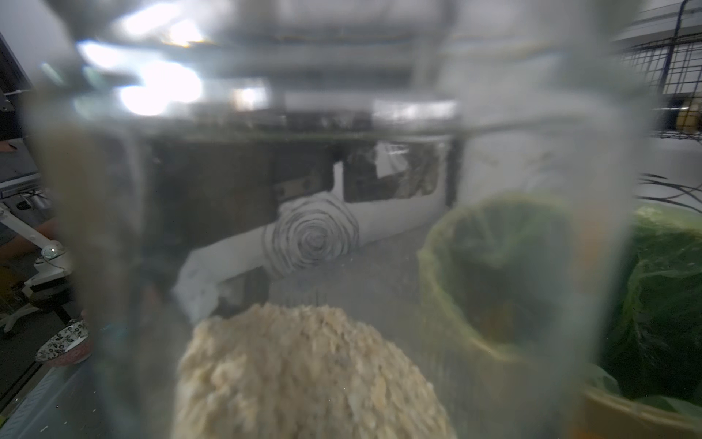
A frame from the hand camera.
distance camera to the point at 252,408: 6.9 cm.
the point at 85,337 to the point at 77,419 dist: 19.9 cm.
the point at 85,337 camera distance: 59.2 cm.
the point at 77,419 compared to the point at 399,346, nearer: The point at 399,346.
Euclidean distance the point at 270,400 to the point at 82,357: 82.9 cm.
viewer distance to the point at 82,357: 57.9 cm.
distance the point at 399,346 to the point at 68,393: 74.4 cm.
